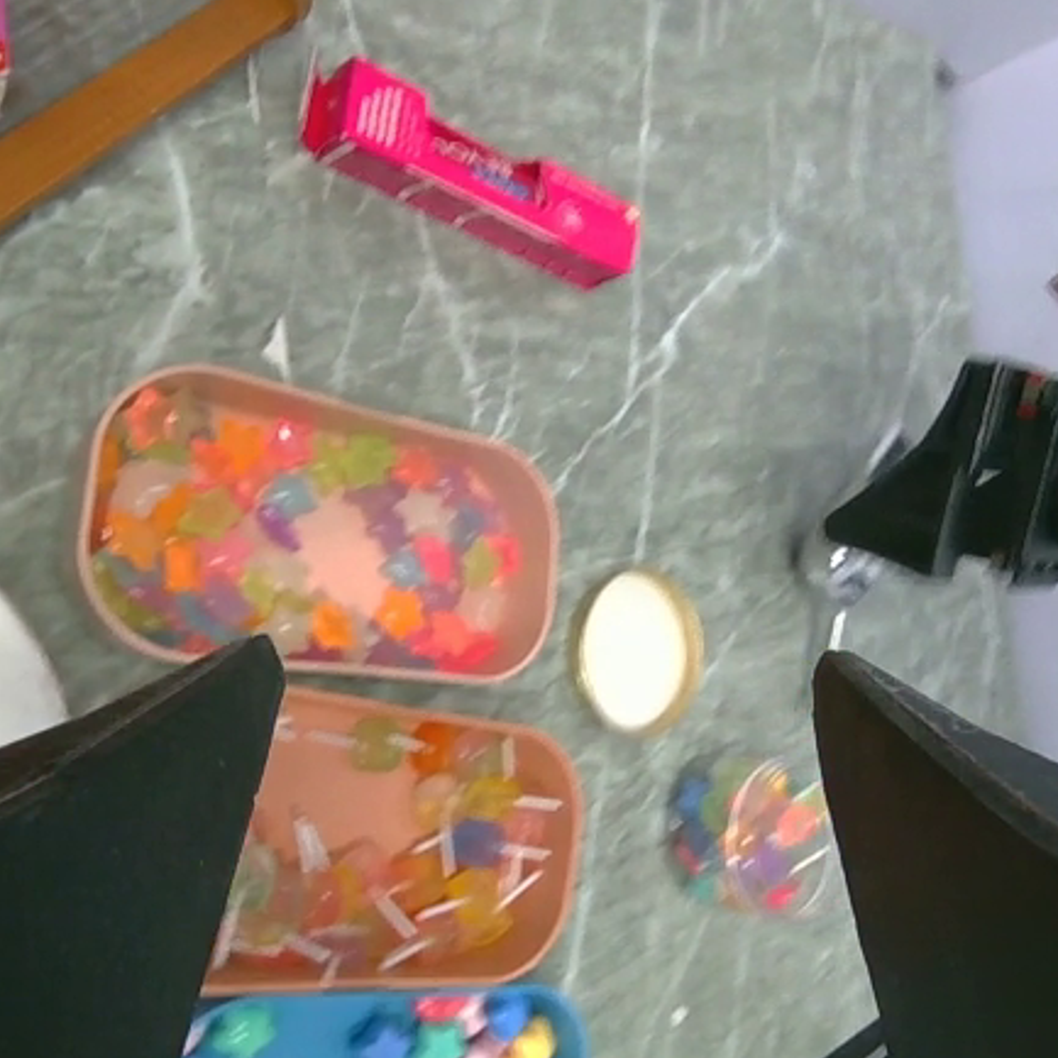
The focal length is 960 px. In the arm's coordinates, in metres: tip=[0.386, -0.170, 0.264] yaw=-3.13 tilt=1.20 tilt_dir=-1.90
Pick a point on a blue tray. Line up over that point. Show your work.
Blue tray: at (318, 1025)
Going straight down, the gripper lands at: (98, 700)
Gap right in the image ≈ 0.091 m
Gap up in the image ≈ -0.121 m
Image right, in the arm's axes = (cos(yaw), sin(yaw)) = (cos(-3.13), sin(-3.13)) = (-1.000, -0.012)
Image up, in the arm's axes = (-sin(yaw), cos(yaw)) = (0.012, -1.000)
Move = gap right × image right + gap up × image up = 0.091 × (-1.000, -0.012) + (-0.121) × (0.012, -1.000) = (-0.092, 0.120) m
Target = tip + move = (0.386, -0.170) + (-0.092, 0.120) = (0.294, -0.050) m
Distance to move = √((-0.092)² + 0.120²) = 0.151 m
Lined up before the move (within 0.02 m)? 0.151 ≥ 0.02, so no
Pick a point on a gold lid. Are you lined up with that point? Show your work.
Gold lid: at (599, 692)
Going straight down, the gripper lands at: (98, 700)
Gap right in the image ≈ 0.233 m
Gap up in the image ≈ 0.013 m
Image right, in the arm's axes = (cos(yaw), sin(yaw)) = (cos(-3.13), sin(-3.13)) = (-1.000, -0.012)
Image up, in the arm's axes = (-sin(yaw), cos(yaw)) = (0.012, -1.000)
Move = gap right × image right + gap up × image up = 0.233 × (-1.000, -0.012) + 0.013 × (0.012, -1.000) = (-0.233, -0.016) m
Target = tip + move = (0.386, -0.170) + (-0.233, -0.016) = (0.153, -0.186) m
Distance to move = √((-0.233)² + (-0.016)²) = 0.234 m
Lined up (within 0.02 m)? 0.234 ≥ 0.02, so no
